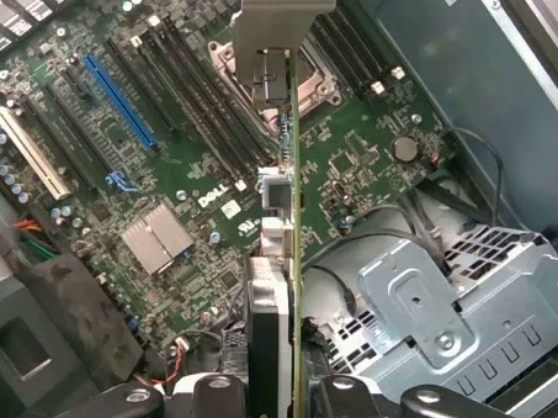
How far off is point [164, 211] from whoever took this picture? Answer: Close to 38.7 cm.
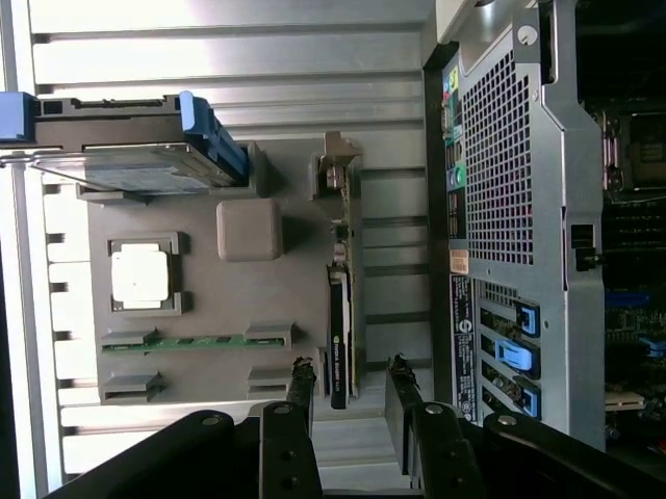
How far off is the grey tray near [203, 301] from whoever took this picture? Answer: Close to 32.8 cm.
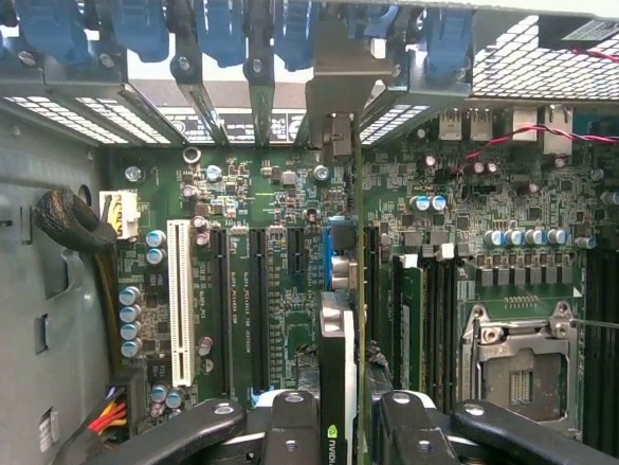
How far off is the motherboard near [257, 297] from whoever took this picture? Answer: Close to 22.8 cm.
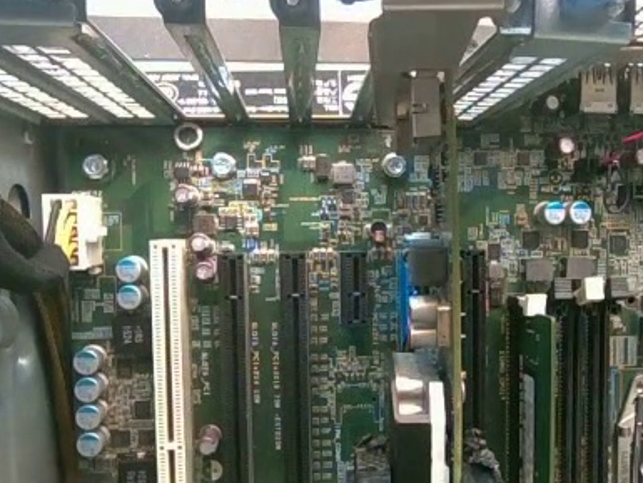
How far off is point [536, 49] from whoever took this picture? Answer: Close to 13.1 cm.
